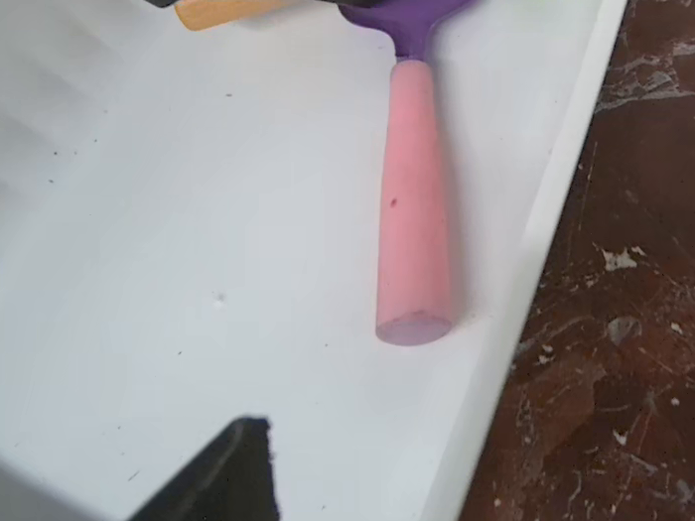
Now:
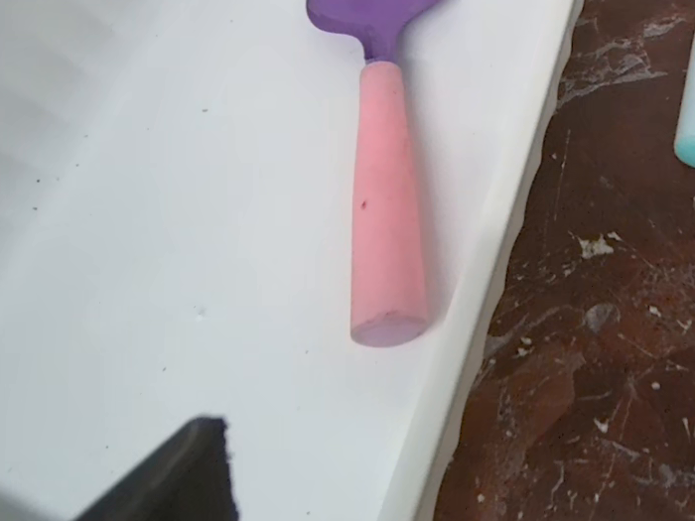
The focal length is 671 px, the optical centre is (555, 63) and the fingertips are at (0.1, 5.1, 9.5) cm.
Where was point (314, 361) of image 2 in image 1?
[337, 356]
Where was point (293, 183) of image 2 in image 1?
[318, 175]
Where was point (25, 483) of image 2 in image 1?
[32, 457]
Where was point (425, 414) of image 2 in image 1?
[465, 424]
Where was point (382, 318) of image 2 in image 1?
[409, 317]
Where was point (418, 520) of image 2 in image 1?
out of view
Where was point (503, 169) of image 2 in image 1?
[536, 179]
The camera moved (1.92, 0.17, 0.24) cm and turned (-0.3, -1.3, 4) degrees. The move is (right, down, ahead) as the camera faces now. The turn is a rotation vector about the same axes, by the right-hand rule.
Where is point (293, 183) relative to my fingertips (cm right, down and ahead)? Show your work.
In image 1: (318, 175)
Lens distortion: small
With the camera's turn undone = (318, 175) rotated by (0.3, 1.3, -4) degrees = (343, 186)
Disparity in x = 343 - 293 = 50 px
Pixels from centre = 343 - 555 = -212 px
Depth = (focal length * move right - pixels from centre * move ahead) / disparity = (671 * 1.92 - (-212) * 0.24) / 50 = (1288.32 - (-50.88)) / 50 = 1339.2 / 50 = 26.8 cm
Right of the camera ~ -10.4 cm
Down from the camera ~ 4.5 cm
From the fingertips = (right, down, depth) - fingertips = (-10.4, 4.5, 26.8) - (0.1, 5.1, 9.5) = (-10.5, -0.6, 17.3) cm
Would the fingertips close on that exact spot? no
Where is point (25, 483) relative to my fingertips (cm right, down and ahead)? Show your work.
In image 1: (32, 457)
Lens distortion: small
With the camera's turn undone = (32, 457) rotated by (0.3, 1.3, -4) degrees = (85, 480)
Disparity in x = 85 - 25 = 60 px
Pixels from centre = 85 - 555 = -470 px
Depth = (focal length * move right - pixels from centre * move ahead) / disparity = (671 * 1.92 - (-470) * 0.24) / 60 = (1288.32 - (-112.8)) / 60 = 1401.12 / 60 = 23.4 cm
Right of the camera ~ -18.6 cm
Down from the camera ~ 13.8 cm
From the fingertips = (right, down, depth) - fingertips = (-18.6, 13.8, 23.4) - (0.1, 5.1, 9.5) = (-18.7, 8.7, 13.9) cm
Would the fingertips close on that exact spot? no
